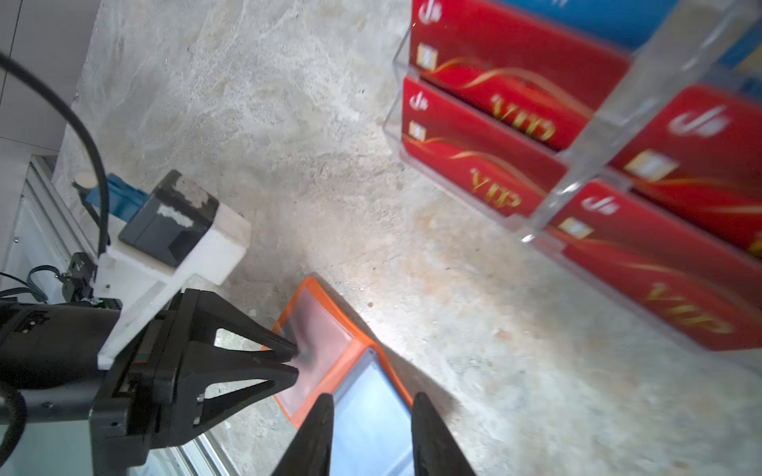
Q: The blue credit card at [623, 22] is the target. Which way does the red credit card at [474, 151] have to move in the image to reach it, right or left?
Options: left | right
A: right
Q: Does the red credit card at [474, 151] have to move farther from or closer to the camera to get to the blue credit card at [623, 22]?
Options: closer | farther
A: closer
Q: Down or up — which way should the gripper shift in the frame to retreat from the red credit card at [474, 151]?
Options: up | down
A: down
